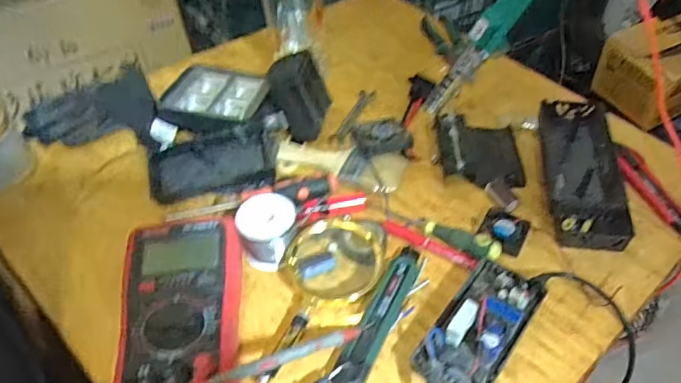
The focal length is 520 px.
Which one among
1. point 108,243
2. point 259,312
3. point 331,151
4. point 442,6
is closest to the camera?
point 259,312

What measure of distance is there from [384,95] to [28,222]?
0.42m

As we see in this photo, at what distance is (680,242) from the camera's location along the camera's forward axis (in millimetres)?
506

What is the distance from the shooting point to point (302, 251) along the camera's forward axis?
21.66 inches

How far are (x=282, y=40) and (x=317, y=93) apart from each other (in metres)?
0.10

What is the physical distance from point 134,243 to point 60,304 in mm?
92

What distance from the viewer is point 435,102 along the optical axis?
0.60 m

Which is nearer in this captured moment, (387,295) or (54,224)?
(387,295)

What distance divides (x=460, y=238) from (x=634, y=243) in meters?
0.19

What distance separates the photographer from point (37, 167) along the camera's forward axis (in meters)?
0.65

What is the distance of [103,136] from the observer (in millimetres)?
691

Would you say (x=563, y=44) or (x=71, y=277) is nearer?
(x=71, y=277)

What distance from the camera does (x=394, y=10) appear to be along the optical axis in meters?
0.86

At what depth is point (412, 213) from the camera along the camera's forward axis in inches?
22.47

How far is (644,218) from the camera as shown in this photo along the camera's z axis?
53.4 cm

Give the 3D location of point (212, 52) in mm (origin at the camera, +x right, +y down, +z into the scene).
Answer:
(-162, -184, 786)

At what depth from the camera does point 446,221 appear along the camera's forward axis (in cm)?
55.7

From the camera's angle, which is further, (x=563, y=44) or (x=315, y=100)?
(x=563, y=44)

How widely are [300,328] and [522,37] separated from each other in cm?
118.2

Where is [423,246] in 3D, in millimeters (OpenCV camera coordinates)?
(87, 57, 529)

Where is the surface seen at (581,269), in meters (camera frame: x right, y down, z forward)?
(0.245, 0.078, 0.492)

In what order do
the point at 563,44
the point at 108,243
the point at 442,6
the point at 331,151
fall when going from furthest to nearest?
the point at 563,44 → the point at 442,6 → the point at 331,151 → the point at 108,243

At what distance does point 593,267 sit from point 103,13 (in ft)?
2.44
